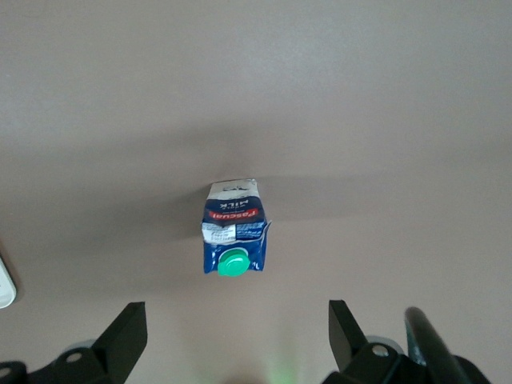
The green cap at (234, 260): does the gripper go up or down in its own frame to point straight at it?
down
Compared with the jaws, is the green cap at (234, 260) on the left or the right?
left
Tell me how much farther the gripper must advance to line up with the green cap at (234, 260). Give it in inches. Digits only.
6.4
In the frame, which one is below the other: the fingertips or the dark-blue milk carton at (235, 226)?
The fingertips.
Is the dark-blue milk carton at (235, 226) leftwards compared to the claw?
Yes.
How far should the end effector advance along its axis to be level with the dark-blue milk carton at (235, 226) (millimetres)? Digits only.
161
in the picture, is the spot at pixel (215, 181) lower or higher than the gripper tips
Higher.
